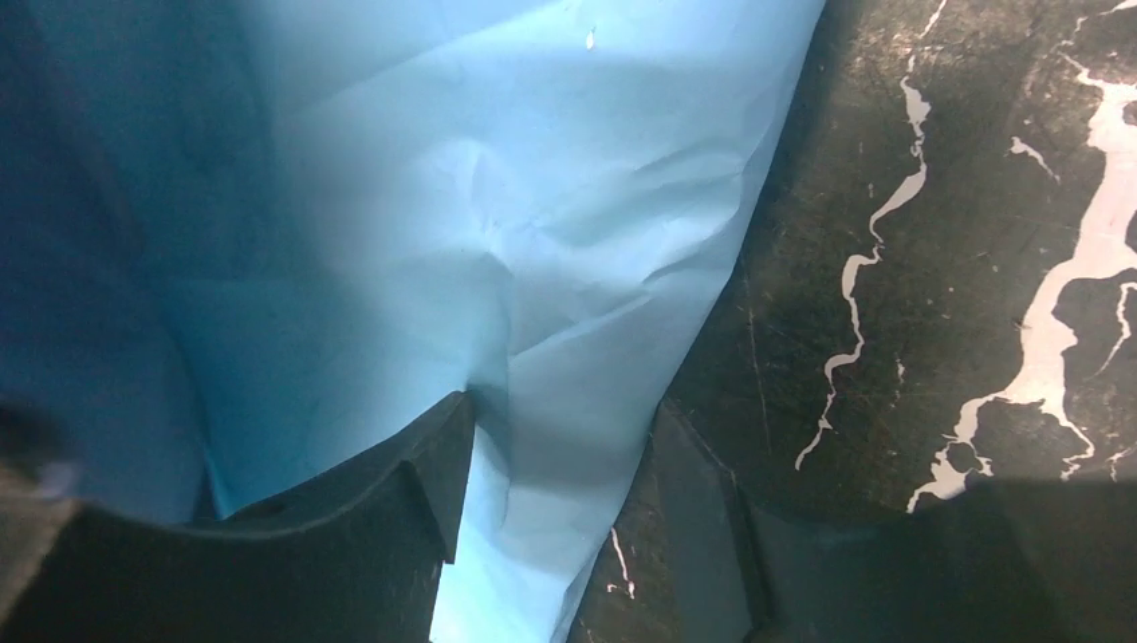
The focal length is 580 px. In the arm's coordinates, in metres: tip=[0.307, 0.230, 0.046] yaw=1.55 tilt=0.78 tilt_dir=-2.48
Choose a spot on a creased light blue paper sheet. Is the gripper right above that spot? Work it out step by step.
Creased light blue paper sheet: at (444, 181)
Going straight down, the gripper lands at: (548, 390)
Offset right in the picture ~ -0.032 m
Offset up in the picture ~ 0.052 m
Picture right, in the arm's axes = (cos(yaw), sin(yaw)) = (cos(1.55), sin(1.55)) = (0.021, 1.000)
Picture up, in the arm's axes = (-sin(yaw), cos(yaw)) = (-1.000, 0.021)
Move = offset right * picture right + offset up * picture up = -0.032 * (0.021, 1.000) + 0.052 * (-1.000, 0.021) = (-0.053, -0.031) m
Goal = tip + move = (0.307, 0.230) + (-0.053, -0.031) = (0.254, 0.199) m
Distance to move = sqrt((-0.053)**2 + (-0.031)**2) = 0.061 m
Lined up (within 0.02 m)? 0.061 >= 0.02, so no
